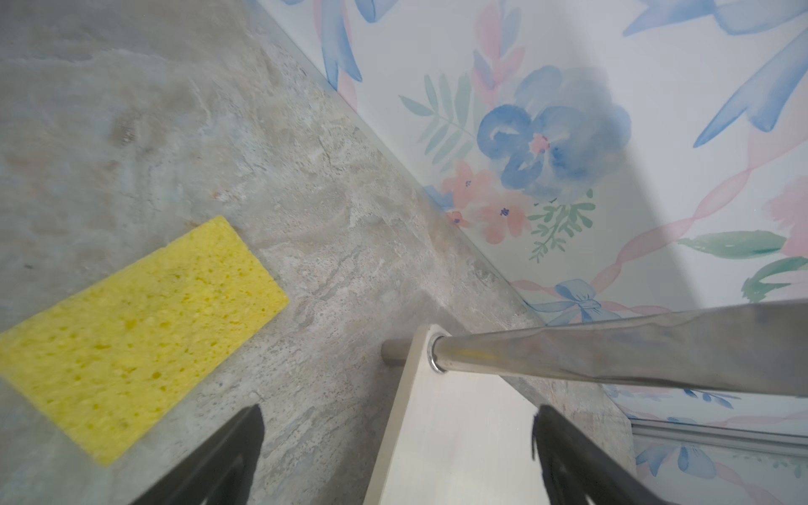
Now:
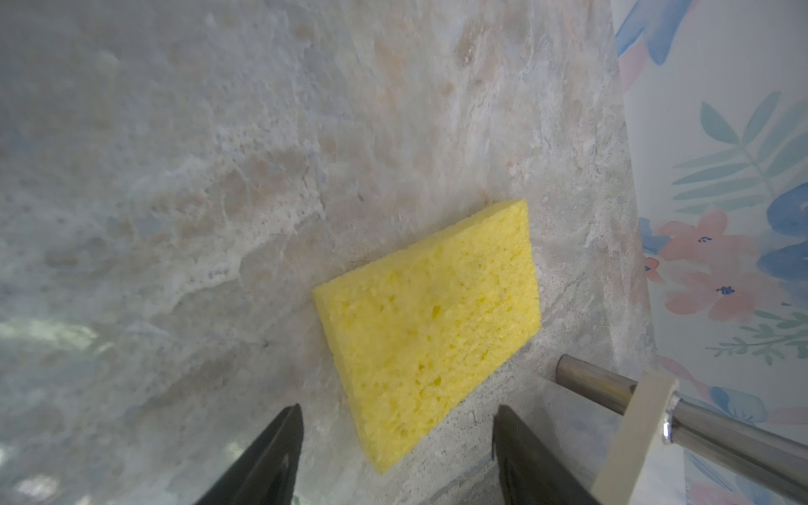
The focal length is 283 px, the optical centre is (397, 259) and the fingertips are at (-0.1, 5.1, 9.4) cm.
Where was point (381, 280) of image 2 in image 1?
[45, 317]
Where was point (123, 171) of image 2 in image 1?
out of view
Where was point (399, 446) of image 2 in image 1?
[121, 438]
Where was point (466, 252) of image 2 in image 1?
[154, 271]
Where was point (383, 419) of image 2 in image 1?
[90, 422]
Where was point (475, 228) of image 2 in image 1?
[159, 251]
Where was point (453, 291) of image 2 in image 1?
[148, 303]
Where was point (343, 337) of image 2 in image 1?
[9, 371]
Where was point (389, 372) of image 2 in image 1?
[83, 383]
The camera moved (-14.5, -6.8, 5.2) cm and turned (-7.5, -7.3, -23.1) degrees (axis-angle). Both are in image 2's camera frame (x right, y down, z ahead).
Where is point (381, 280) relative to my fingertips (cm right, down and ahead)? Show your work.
Match in image 1: (45, 317)
Lens distortion: small
Without the rotation = (45, 317) rotated by (7.5, 7.3, 23.1) degrees = (132, 157)
Shift in x = 132 - 381 = -249 px
Pixels from centre = 132 - 397 = -265 px
Depth = (focal length * move right - pixels from centre * move ahead) / shift = (283 * (-14.5) - (-265) * 5.2) / (-249) = (-4103.5 - (-1378)) / (-249) = -2725.5 / (-249) = 10.9 cm
Right of the camera = (x - centre x) * depth / focal length = (381 - 397) * 10.9 / 283 = -0.6 cm
Down from the camera = (y - centre y) * depth / focal length = (280 - 259) * 10.9 / 283 = 0.8 cm
Offset = (right, down, depth) - fingertips = (-0.6, 0.8, 10.9) - (-0.1, 5.1, 9.4) = (-0.5, -4.3, 1.5) cm
Between the fingers? no
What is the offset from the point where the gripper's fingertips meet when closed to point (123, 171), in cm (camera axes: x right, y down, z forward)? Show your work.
Match in image 1: out of view, so can't triangulate
Estimated depth ~ 7.8 cm
Right of the camera = (x - centre x) * depth / focal length = (123 - 397) * 7.8 / 283 = -7.6 cm
Down from the camera = (y - centre y) * depth / focal length = (171 - 259) * 7.8 / 283 = -2.4 cm
Offset = (right, down, depth) - fingertips = (-7.6, -2.4, 7.8) - (-0.1, 5.1, 9.4) = (-7.5, -7.5, -1.6) cm
Between the fingers? no
